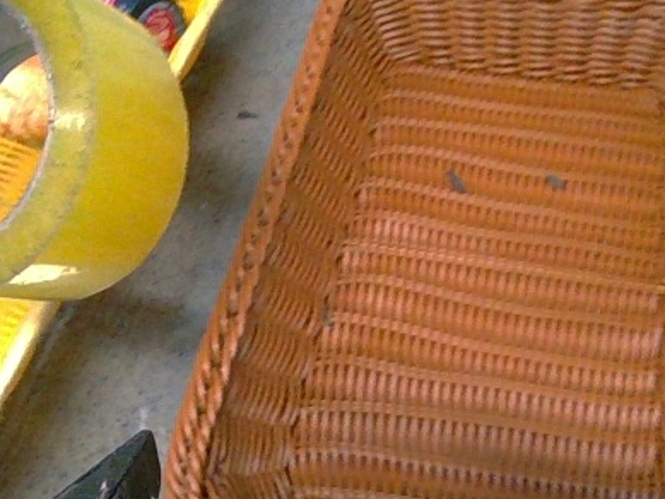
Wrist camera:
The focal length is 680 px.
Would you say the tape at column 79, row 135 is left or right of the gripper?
Left!

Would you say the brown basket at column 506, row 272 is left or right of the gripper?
Right!

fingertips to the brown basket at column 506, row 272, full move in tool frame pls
Move the gripper 6.2 cm to the right, 9.6 cm down and 23.7 cm forward.

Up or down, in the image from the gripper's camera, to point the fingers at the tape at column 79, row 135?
It's up.

